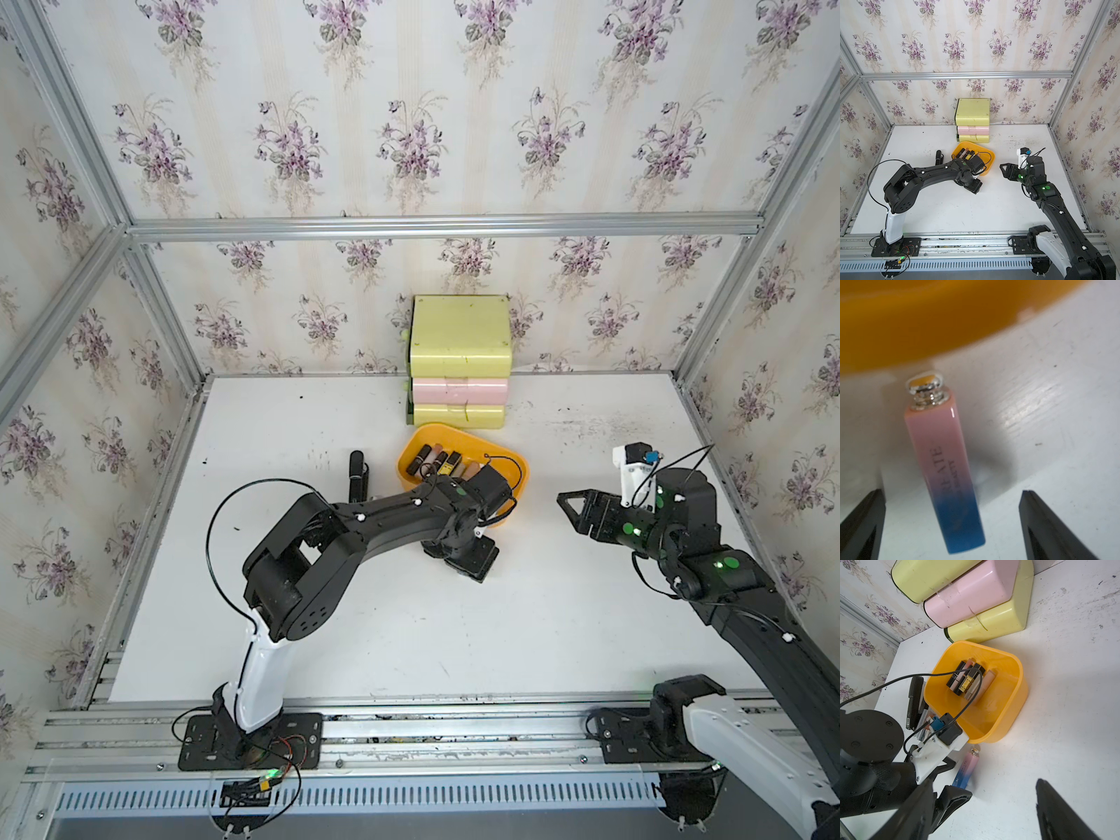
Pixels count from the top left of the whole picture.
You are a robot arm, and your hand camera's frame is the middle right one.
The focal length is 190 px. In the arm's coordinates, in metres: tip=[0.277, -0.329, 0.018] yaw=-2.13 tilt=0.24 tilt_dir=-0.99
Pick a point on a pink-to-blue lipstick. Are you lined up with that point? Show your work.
Pink-to-blue lipstick: pixel (944, 469)
Where the gripper would land: (958, 500)
Error right in the image ≈ -0.007 m
Error up in the image ≈ 0.025 m
Image right, in the arm's axes = (cos(yaw), sin(yaw)) = (cos(-2.13), sin(-2.13)) = (-0.531, -0.848)
Image up, in the arm's axes = (-sin(yaw), cos(yaw)) = (0.848, -0.531)
Move = error right * image right + error up * image up = -0.007 * (-0.531, -0.848) + 0.025 * (0.848, -0.531) = (0.025, -0.007) m
Goal = tip + move = (0.277, -0.329) + (0.025, -0.007) = (0.302, -0.336) m
Length of the move = sqrt(0.025^2 + (-0.007)^2) = 0.026 m
Lined up (within 0.02 m)? 0.026 >= 0.02, so no
